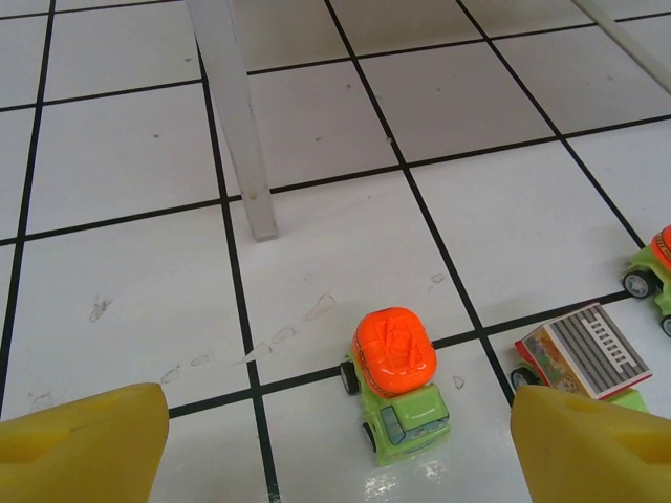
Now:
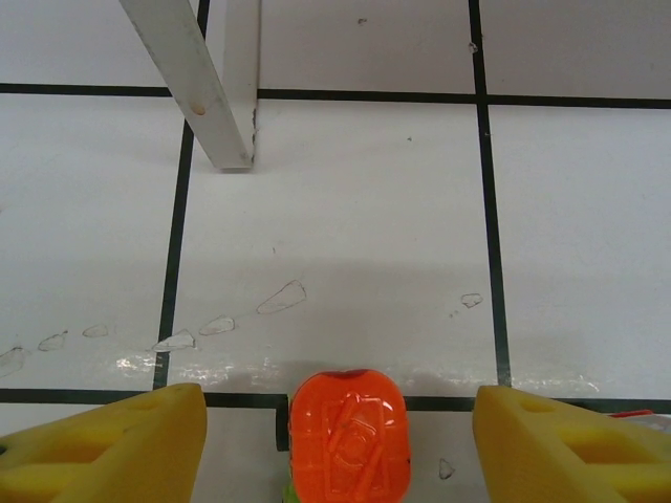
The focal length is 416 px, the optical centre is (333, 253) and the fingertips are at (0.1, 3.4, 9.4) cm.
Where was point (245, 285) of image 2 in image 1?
[294, 305]
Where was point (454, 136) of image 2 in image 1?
[395, 190]
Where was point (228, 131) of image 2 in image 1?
[267, 208]
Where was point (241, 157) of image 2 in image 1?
[273, 226]
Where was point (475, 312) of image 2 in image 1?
[443, 284]
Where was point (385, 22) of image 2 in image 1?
[332, 137]
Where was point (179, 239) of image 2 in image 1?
[241, 287]
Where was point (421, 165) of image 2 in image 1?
[381, 209]
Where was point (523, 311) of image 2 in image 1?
[470, 276]
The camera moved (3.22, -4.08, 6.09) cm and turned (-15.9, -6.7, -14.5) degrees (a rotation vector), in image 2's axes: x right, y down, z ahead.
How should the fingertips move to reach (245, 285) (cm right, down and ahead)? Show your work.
Match in image 1: (294, 305)
Lens distortion: small
Corrected for the turn = (294, 305) rotated by (15.9, 6.7, 14.5) degrees = (345, 185)
Disparity in x = 345 − 245 = 100 px
Pixels from centre = 345 − 333 = 12 px
Depth = (focal length × move right − pixels from centre × move ahead) / disparity = (416 × 3.22 − 12 × 6.09) / 100 = (1339.52 − 73.08) / 100 = 1266.44 / 100 = 12.7 cm
Right of the camera = (x − centre x) × depth / focal length = (245 − 333) × 12.7 / 416 = -2.7 cm
Down from the camera = (y − centre y) × depth / focal length = (285 − 253) × 12.7 / 416 = 1.0 cm
Offset = (right, down, depth) − fingertips = (-2.7, 1.0, 12.7) − (0.1, 3.4, 9.4) = (-2.8, -2.4, 3.3) cm
Would closing now pinch that exact spot? no
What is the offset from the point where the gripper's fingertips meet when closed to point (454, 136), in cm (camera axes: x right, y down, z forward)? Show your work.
Match in image 1: (395, 190)
Lens distortion: small
Corrected for the turn = (395, 190) rotated by (15.9, 6.7, 14.5) degrees = (484, 88)
Disparity in y = 88 − 136 = -48 px
Pixels from centre = 88 − 253 = -165 px
Depth = (focal length × move down − pixels from centre × move ahead) / disparity = (416 × (-4.08) − (-165) × 6.09) / (-48) = (-1697.28 − (-1004.85)) / (-48) = -692.43 / (-48) = 14.4 cm
Right of the camera = (x − centre x) × depth / focal length = (454 − 333) × 14.4 / 416 = 4.2 cm
Down from the camera = (y − centre y) × depth / focal length = (136 − 253) × 14.4 / 416 = -4.0 cm
Offset = (right, down, depth) − fingertips = (4.2, -4.0, 14.4) − (0.1, 3.4, 9.4) = (4.1, -7.4, 5.0) cm
Would closing now pinch that exact spot? no
